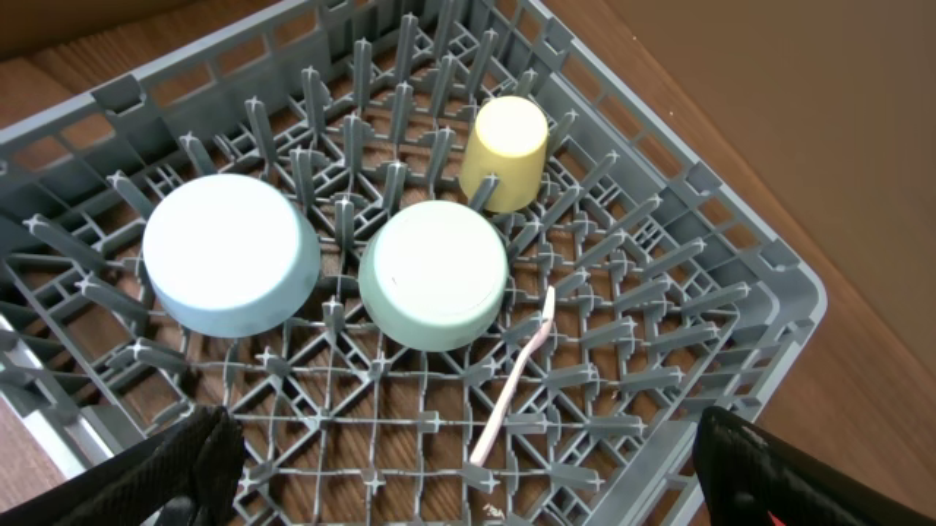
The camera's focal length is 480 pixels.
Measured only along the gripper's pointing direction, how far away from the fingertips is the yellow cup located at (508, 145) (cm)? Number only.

30.2

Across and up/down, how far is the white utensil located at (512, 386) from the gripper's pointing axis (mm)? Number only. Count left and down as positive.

(-34, 183)

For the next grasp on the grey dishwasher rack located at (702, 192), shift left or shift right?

right

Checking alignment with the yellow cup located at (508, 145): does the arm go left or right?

right

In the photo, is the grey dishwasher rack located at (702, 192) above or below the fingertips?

Above

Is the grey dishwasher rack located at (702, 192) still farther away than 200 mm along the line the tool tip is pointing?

Yes

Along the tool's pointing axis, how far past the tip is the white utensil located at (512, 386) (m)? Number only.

0.227

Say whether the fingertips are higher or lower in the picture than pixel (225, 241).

Lower

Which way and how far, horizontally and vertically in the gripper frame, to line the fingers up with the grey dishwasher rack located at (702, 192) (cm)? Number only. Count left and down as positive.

(-21.4, 6.0)

